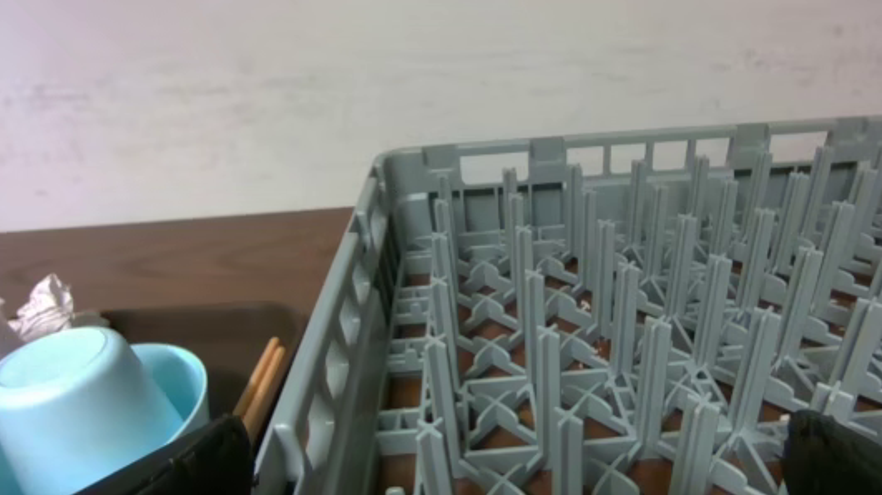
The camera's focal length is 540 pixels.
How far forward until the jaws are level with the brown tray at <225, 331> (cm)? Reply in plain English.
The approach-axis offset between the TCP and the brown tray at <225, 331> is 28.2cm.

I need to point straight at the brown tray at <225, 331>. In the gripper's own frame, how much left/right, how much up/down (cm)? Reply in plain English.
The in-plane displacement from the gripper axis to the brown tray at <225, 331> amounts to 22.0cm left and 14.9cm down.

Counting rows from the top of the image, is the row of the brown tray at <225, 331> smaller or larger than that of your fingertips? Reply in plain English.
The row number is smaller for the brown tray at <225, 331>.

